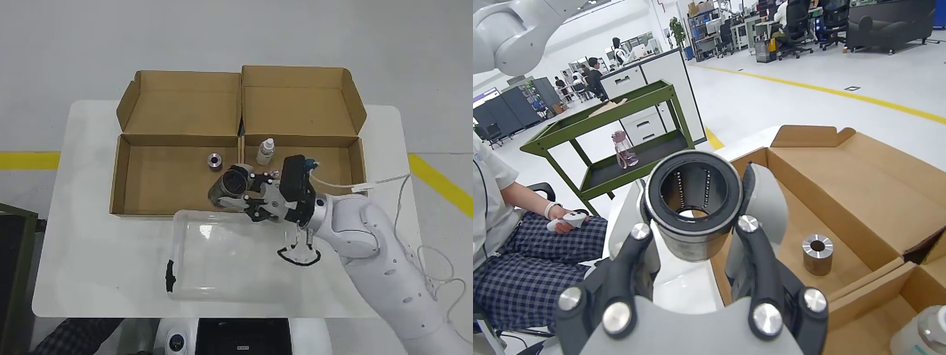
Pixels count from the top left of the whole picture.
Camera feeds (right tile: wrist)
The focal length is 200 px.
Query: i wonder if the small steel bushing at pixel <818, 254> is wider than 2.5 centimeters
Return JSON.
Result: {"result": true}
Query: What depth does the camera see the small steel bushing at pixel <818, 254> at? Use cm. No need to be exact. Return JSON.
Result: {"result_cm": 26}
